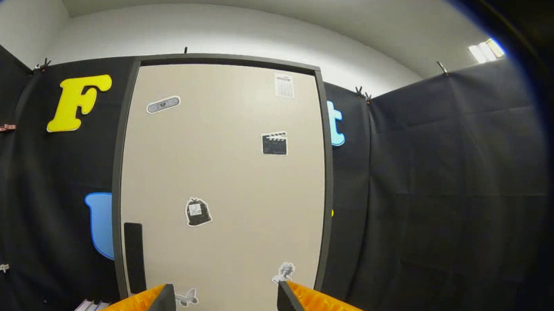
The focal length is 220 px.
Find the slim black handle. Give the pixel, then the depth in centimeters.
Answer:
(135, 258), 26.7 centimeters

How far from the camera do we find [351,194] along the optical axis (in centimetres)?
105.9

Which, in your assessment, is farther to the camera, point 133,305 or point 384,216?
point 384,216

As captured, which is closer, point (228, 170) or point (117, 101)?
point (228, 170)

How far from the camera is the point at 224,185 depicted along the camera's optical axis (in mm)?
348

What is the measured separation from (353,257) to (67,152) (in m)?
1.43

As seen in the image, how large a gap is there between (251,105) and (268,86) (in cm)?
6.0

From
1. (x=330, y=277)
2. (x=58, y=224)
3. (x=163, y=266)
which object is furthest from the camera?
(x=330, y=277)

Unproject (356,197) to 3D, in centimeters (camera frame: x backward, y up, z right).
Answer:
(-106.3, -22.0, 40.5)

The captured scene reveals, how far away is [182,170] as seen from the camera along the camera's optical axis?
0.33 meters

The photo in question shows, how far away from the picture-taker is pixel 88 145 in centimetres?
64.6

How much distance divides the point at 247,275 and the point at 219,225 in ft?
0.38

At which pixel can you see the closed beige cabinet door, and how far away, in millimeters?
(221, 210), 337 millimeters

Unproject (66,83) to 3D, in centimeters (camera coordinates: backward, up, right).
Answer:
(-64.5, 46.5, -92.1)

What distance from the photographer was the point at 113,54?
807 millimetres

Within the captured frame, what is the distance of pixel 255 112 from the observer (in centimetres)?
39.1

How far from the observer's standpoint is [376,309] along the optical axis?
0.81 metres

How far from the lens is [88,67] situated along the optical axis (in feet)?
2.36

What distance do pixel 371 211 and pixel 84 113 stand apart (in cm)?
143.9
